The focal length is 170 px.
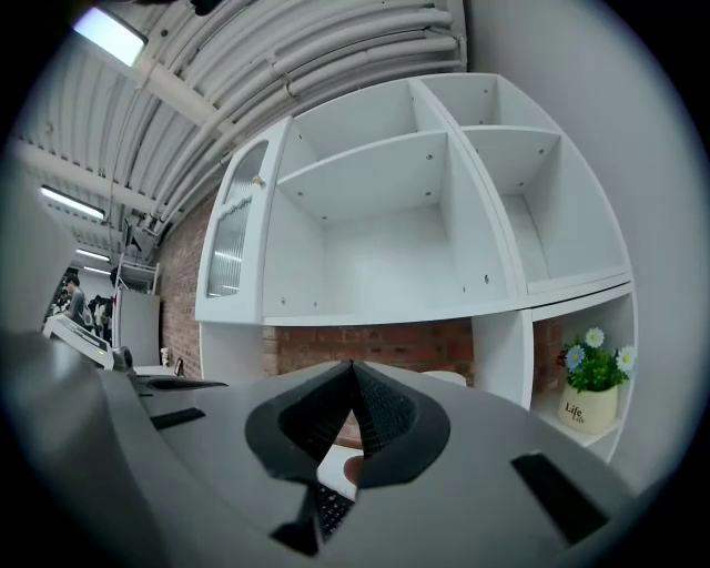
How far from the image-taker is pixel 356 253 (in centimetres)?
52.1

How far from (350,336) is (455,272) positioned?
1.244 ft

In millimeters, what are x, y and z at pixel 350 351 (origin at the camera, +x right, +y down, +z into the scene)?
(-17, 237, 536)

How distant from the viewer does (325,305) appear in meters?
0.525

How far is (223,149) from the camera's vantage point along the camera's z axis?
36.54 inches

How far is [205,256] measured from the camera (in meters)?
0.395

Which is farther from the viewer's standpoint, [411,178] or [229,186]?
[229,186]

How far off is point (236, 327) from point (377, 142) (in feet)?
2.143

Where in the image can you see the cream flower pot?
(588,408)

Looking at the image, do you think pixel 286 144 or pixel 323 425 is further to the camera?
pixel 286 144

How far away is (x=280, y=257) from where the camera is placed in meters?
0.357

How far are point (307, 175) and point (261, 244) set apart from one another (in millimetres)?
188

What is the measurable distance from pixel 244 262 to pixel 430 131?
0.455m

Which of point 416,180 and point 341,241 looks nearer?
point 416,180

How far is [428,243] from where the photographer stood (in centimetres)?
45.1

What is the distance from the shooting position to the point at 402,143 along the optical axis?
10.53 inches

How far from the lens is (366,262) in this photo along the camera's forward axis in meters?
0.505

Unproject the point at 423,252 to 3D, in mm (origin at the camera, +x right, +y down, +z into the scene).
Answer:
(192, -80, 452)

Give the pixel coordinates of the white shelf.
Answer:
[377, 240]
